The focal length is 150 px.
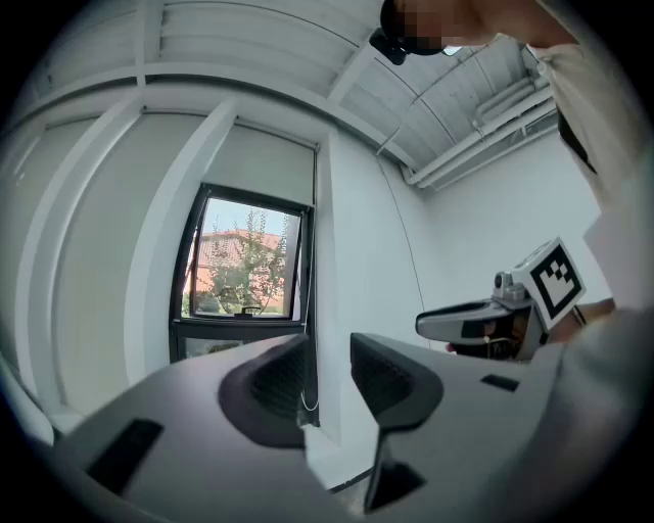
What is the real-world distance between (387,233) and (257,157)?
1065mm

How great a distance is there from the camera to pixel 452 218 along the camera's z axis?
1.465 meters

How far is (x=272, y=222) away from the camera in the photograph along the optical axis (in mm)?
1022

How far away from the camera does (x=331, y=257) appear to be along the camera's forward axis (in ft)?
2.600

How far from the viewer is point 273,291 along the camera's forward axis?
1005 millimetres

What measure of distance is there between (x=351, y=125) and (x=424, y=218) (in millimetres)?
1250

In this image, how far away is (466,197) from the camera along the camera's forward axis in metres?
1.320

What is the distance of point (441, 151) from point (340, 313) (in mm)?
2213

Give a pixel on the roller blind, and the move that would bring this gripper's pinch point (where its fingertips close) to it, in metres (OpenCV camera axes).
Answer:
(268,158), offset (-0.431, -0.779, 0.833)

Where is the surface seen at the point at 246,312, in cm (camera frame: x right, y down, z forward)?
(-52.8, 33.8, 91.2)

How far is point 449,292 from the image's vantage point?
140.6 cm

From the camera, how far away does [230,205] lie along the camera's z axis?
2.908 ft

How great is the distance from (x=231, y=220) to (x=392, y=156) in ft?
6.093

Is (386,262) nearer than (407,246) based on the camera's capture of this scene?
Yes

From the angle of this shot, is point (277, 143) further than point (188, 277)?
Yes

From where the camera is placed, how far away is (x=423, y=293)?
111.0cm

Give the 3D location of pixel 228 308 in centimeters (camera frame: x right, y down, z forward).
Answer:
(-63.0, 30.9, 85.8)

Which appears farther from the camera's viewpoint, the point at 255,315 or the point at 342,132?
the point at 342,132
